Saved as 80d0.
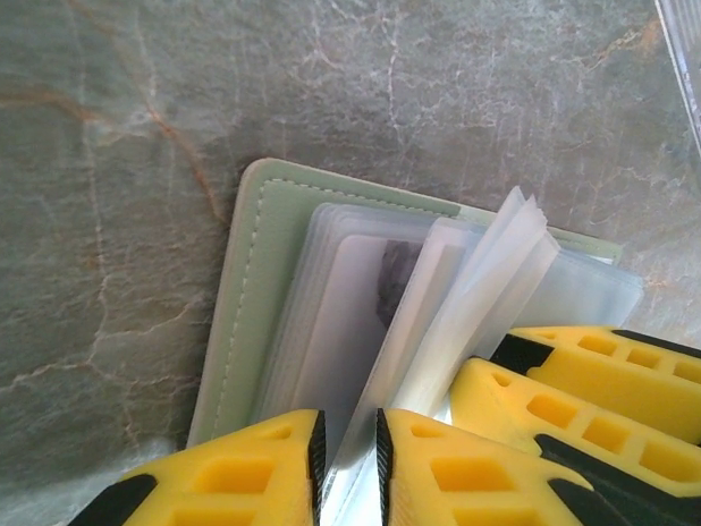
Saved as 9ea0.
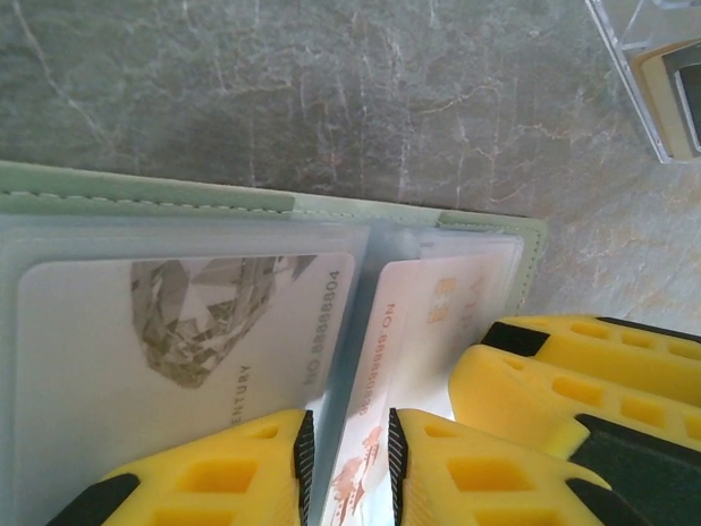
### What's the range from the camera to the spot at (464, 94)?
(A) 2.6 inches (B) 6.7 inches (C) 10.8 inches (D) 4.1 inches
(D)

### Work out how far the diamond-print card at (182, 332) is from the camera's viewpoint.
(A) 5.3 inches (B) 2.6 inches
(B)

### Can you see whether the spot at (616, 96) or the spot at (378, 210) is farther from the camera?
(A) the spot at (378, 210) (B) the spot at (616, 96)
(B)

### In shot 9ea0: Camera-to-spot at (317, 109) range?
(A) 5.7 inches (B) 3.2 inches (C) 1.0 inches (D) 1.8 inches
(B)

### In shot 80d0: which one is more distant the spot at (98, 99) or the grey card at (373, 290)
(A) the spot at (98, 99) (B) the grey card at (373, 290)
(B)

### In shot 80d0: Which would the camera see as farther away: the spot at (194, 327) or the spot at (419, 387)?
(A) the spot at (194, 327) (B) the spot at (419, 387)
(B)

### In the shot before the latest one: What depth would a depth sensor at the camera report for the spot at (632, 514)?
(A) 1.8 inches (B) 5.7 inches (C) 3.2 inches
(C)

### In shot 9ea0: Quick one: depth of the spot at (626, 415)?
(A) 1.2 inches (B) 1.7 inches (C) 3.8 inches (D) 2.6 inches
(C)

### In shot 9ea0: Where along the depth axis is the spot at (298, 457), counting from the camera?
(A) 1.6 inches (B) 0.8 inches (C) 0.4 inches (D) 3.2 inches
(D)

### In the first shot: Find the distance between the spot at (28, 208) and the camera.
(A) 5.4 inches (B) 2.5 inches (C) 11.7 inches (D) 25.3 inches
(B)

